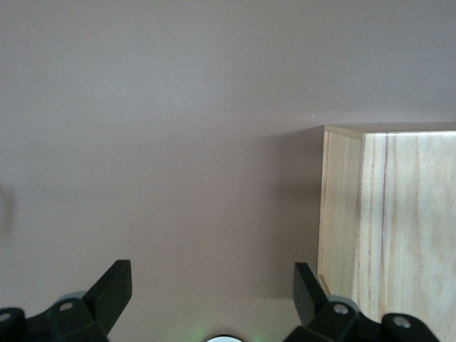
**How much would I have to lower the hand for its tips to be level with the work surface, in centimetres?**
44.4 cm

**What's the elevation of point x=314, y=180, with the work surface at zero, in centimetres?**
0.0 cm

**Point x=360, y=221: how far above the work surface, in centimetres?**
21.2 cm

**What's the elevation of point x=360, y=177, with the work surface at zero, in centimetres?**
21.0 cm

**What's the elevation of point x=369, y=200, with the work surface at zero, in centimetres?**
21.3 cm

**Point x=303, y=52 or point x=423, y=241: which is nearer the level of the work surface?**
Point x=303, y=52

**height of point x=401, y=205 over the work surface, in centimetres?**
21.2 cm

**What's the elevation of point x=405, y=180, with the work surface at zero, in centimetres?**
21.2 cm

